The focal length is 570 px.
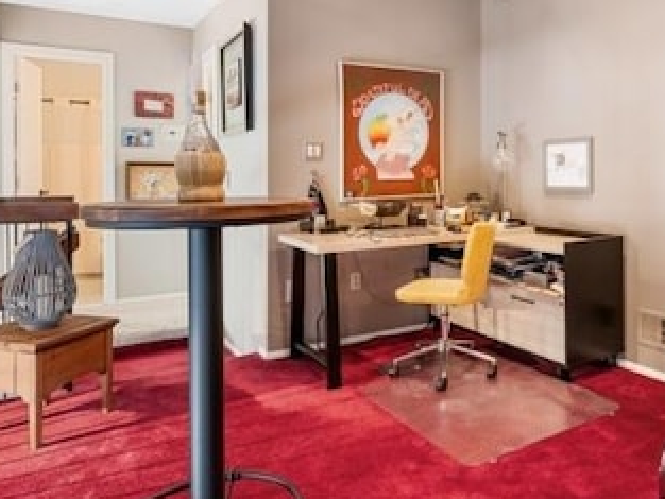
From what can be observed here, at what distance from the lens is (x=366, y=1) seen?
3874 mm

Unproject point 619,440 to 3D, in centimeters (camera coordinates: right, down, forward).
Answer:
(127, 84, 245)

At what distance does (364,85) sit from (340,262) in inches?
48.3

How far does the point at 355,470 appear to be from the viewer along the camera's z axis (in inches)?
96.8

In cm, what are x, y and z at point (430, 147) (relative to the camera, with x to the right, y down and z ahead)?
(75, -77, 419)

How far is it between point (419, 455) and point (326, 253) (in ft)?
3.71

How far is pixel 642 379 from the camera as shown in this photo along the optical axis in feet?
10.1

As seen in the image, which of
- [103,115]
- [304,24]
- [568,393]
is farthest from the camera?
[103,115]

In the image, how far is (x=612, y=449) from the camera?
93.9 inches

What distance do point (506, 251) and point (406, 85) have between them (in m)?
1.40

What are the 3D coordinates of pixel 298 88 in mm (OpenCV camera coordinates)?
(-199, -1067, 3772)

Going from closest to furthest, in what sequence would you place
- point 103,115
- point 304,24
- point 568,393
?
point 568,393, point 304,24, point 103,115

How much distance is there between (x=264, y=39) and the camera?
3.67 metres

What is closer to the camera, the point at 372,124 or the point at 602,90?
the point at 602,90

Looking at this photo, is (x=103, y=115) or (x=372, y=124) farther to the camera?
(x=103, y=115)

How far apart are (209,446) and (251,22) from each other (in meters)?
3.07

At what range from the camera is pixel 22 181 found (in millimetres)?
5016

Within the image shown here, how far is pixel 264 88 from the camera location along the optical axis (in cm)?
372

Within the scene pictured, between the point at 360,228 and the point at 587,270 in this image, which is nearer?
the point at 587,270

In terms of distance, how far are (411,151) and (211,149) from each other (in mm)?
2835

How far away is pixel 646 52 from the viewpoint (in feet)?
9.50

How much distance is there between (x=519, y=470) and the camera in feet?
7.57

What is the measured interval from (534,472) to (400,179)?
2.34m
